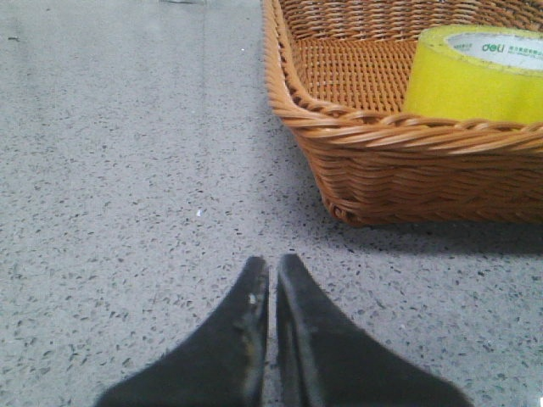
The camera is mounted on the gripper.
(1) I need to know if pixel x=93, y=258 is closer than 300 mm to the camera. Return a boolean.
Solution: True
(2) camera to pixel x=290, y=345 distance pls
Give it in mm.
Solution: 83
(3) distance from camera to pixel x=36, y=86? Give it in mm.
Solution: 330
